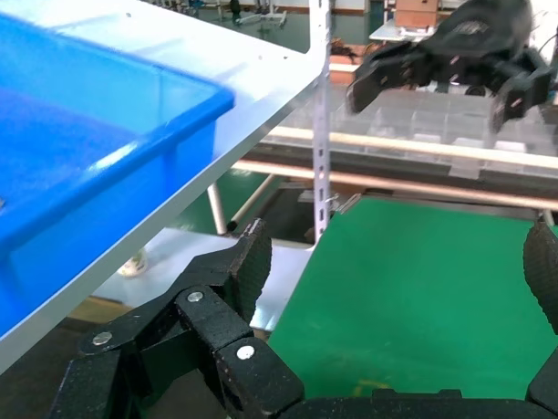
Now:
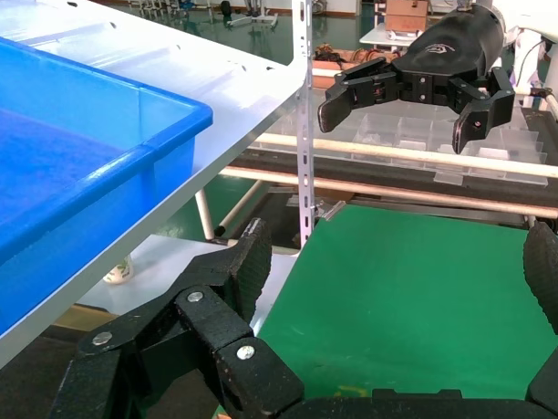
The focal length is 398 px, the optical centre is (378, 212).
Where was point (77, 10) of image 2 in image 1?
[93, 0]
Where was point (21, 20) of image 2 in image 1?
[37, 10]
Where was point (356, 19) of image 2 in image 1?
[365, 16]
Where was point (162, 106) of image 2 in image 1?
[182, 90]
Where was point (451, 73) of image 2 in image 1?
[483, 53]
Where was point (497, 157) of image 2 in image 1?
[514, 150]
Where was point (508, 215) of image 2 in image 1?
[523, 211]
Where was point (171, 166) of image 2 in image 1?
[193, 149]
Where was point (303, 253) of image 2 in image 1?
[318, 246]
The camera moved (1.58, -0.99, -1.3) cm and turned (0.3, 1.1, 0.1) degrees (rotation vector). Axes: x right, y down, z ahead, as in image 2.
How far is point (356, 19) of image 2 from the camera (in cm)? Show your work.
Same point in image 1: (365, 16)
Lens distortion: small
With the camera's turn undone = (365, 16) rotated by (-0.3, -1.1, -0.1) degrees = (357, 18)
Shift in x = 357 - 356 = 1 px, too small to triangulate
Depth ≈ 531.4 cm
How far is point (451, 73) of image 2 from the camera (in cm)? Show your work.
Same point in image 1: (483, 53)
Lens distortion: small
With the camera's turn undone = (483, 53) rotated by (-0.3, -1.1, -0.1) degrees = (474, 56)
Shift in x = 474 - 451 = 23 px
Pixels from centre = 474 - 378 = 96 px
Depth = (focal length · move right - pixels from centre · move ahead) / shift = (398 · 1.58 - 96 · (-1.3)) / 23 = (628.84 - (-124.8)) / 23 = 753.64 / 23 = 32.8 cm
